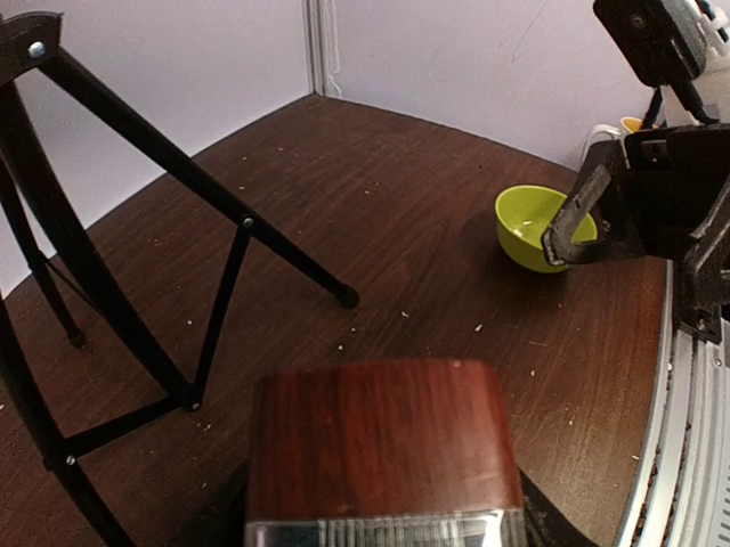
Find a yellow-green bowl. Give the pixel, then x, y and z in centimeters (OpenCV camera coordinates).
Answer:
[530, 228], at (17.8, -6.5, 41.0)

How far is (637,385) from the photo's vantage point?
29.0cm

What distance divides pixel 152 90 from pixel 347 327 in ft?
1.569

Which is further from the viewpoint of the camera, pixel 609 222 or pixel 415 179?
pixel 415 179

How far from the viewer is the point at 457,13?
20.96 inches

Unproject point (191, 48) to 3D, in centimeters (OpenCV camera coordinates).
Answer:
(-29.5, -38.1, 48.9)

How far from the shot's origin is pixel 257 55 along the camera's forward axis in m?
0.604

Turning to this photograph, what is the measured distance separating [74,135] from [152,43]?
0.177 m

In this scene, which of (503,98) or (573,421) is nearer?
(573,421)

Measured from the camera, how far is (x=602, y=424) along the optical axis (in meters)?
0.269

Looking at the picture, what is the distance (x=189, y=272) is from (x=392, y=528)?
15.91 inches

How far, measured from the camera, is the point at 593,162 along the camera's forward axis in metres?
0.164

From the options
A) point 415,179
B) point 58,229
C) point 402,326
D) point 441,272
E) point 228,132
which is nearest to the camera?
point 58,229

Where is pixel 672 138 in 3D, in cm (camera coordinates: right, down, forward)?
(13.6, -6.7, 13.1)

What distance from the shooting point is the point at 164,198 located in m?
0.484

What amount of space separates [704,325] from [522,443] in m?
0.263

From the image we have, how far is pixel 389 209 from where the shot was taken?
456mm

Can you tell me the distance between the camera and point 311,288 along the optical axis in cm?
37.0
